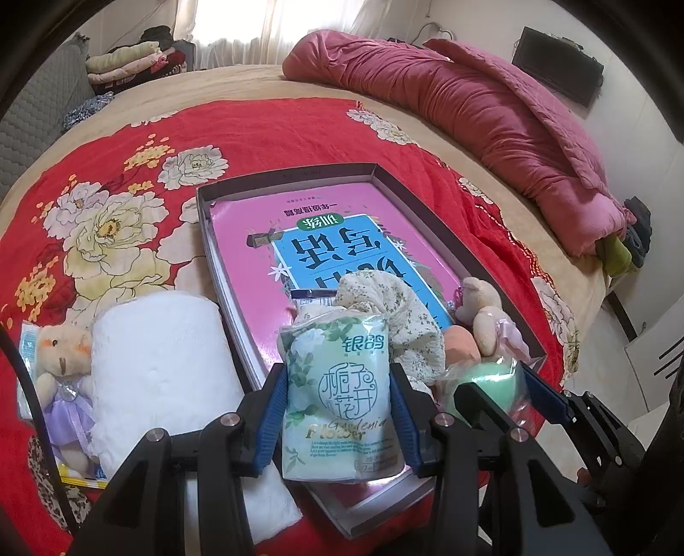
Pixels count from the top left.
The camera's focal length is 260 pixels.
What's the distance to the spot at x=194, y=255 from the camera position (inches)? Estimated at 8.2 inches.
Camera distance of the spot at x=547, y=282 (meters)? Estimated at 0.298 meters.
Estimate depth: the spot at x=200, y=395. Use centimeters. It's 9.3 centimeters away.
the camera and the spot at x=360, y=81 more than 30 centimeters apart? yes
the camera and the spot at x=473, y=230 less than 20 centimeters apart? no
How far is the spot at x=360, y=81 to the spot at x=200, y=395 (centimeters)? It comes to 102.2 centimeters.
